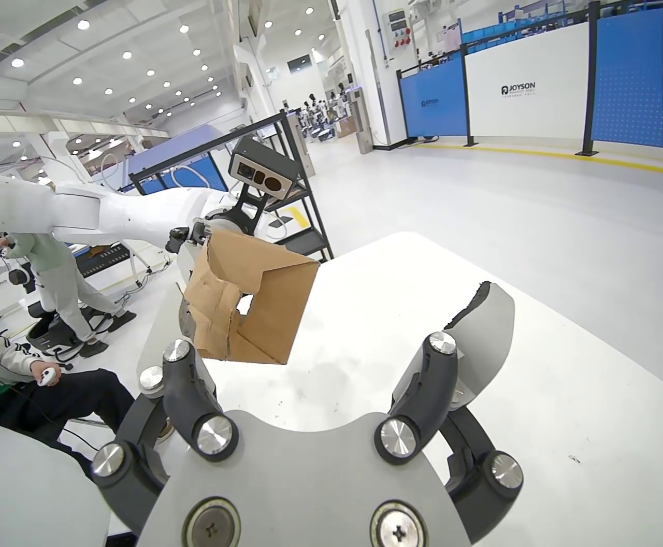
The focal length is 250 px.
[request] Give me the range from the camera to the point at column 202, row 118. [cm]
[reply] 490.7 centimeters from the camera.
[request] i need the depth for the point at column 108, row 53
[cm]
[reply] That's 370.3 centimeters.
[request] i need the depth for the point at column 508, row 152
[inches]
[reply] Roughly 100.8 inches.
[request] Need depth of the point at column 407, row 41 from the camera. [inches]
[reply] Depth: 123.5 inches.
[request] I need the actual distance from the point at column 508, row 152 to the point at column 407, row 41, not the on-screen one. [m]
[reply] approx 2.095 meters
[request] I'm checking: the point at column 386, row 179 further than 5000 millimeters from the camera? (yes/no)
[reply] No.
